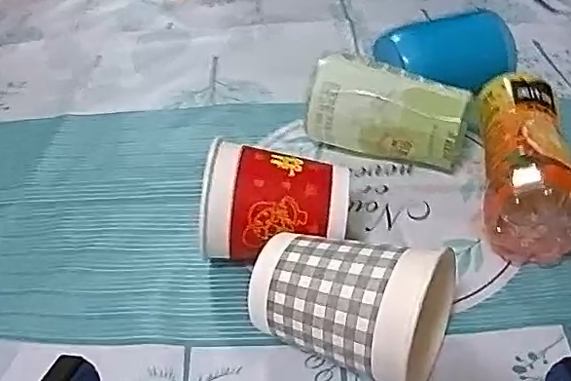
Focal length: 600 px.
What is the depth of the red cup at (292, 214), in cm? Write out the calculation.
True size: about 7.5 cm
Edges: (201, 198), (343, 223)
Apparent size = sqrt((343 - 201)^2 + (223 - 198)^2) = 144 px
Distance from the camera = focal length * true size / apparent size = 600 * 7.5 / 144 = 31.2 cm
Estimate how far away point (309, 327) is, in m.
0.268
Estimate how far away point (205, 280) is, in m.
0.341
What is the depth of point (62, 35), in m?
0.591
